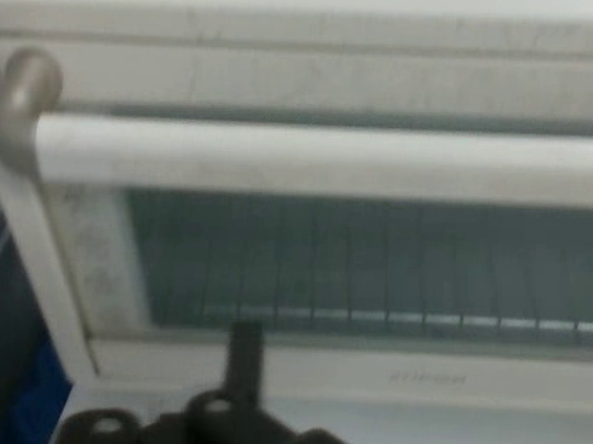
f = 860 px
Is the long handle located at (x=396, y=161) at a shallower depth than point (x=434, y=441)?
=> Yes.
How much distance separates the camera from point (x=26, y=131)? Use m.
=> 0.30 meters.
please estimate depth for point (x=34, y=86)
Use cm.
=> 31 centimeters.
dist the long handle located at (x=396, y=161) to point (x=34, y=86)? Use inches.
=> 5 inches.
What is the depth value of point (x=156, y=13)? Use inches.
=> 12 inches.
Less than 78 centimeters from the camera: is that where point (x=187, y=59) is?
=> Yes.
